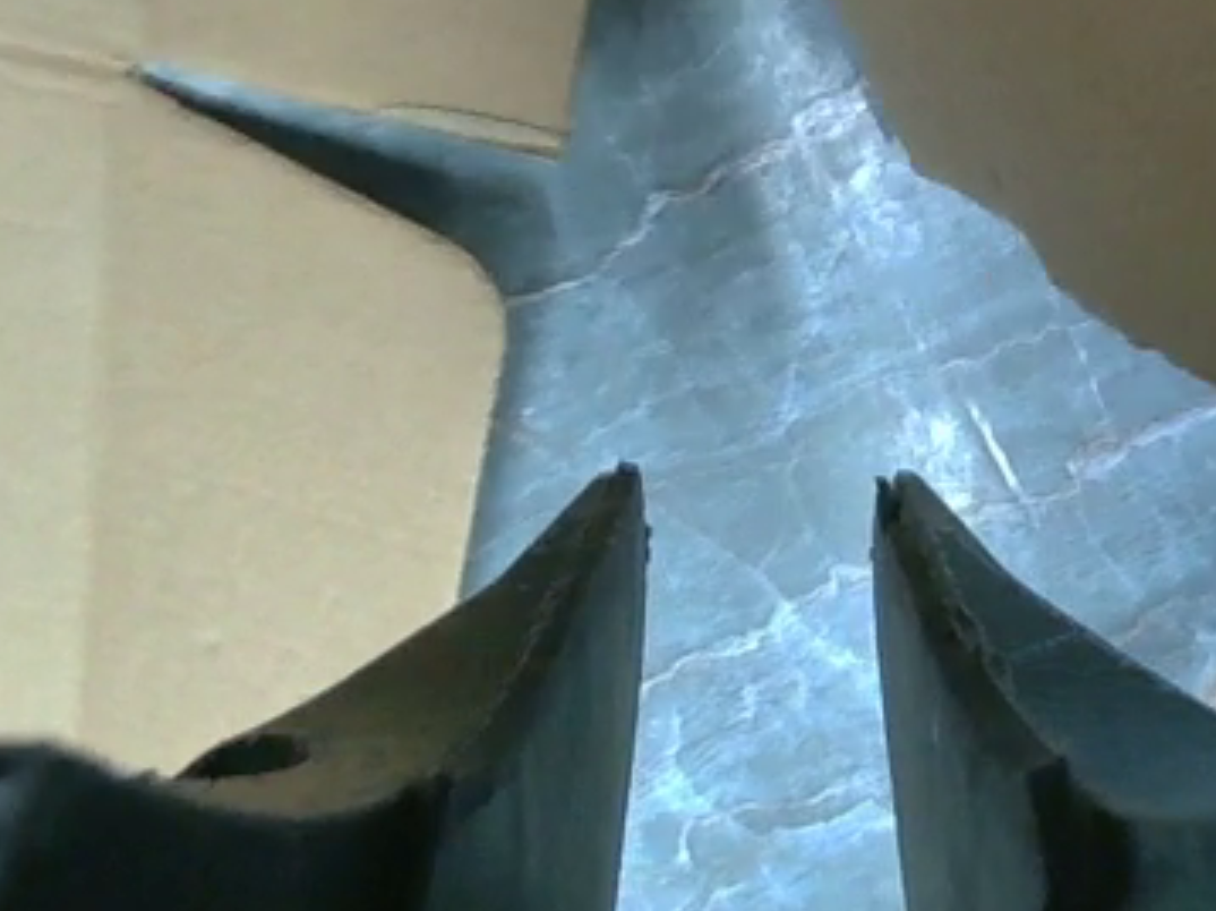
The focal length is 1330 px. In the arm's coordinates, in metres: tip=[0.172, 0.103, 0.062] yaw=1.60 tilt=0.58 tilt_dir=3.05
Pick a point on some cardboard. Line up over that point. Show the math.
Cardboard: at (90, 419)
Spot straight below the gripper: (731, 361)
Offset right in the image ≈ -0.093 m
Offset up in the image ≈ -0.006 m
Image right, in the arm's axes = (cos(yaw), sin(yaw)) = (cos(1.60), sin(1.60)) = (-0.029, 1.000)
Image up, in the arm's axes = (-sin(yaw), cos(yaw)) = (-1.000, -0.029)
Move = offset right × image right + offset up × image up = -0.093 × (-0.029, 1.000) + (-0.006) × (-1.000, -0.029) = (0.009, -0.093) m
New position = tip + move = (0.172, 0.103) + (0.009, -0.093) = (0.181, 0.010) m
Length of the move = √(0.009² + (-0.093)²) = 0.093 m
Already lined up (within 0.02 m)? 0.093 ≥ 0.02, so no
